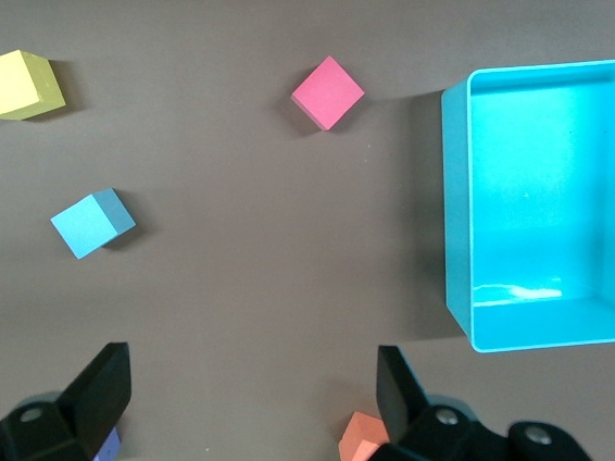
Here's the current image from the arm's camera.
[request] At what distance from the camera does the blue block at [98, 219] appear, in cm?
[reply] 49.2 cm
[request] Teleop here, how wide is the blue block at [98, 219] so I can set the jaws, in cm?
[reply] 7.9 cm
